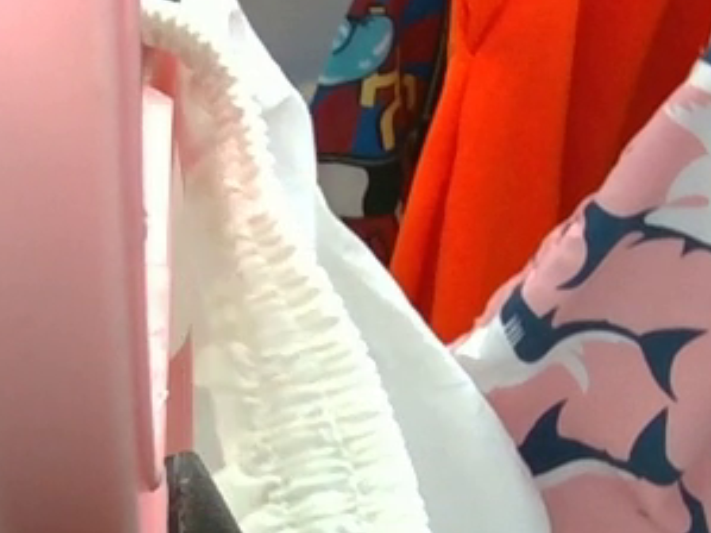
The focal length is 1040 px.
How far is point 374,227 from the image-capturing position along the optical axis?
627 mm

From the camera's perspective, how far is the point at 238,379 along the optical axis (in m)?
0.170

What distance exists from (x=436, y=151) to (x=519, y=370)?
0.414ft

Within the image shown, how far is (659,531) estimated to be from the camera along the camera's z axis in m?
0.563

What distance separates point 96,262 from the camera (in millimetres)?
51

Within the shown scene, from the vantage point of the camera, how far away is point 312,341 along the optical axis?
17.3 cm

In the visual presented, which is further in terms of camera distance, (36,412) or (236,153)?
(236,153)

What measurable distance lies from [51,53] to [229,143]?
120mm

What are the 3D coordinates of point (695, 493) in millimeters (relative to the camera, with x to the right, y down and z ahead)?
(171, 119, 567)

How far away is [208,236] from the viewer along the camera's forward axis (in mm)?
170

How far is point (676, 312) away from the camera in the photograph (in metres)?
0.444

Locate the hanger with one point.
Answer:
[36,129]

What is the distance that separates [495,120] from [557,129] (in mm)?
33

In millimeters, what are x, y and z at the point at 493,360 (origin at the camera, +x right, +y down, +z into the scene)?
(57, 41, 464)

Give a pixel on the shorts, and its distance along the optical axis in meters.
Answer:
(310, 415), 0.171 meters

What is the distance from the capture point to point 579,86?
53.4 centimetres
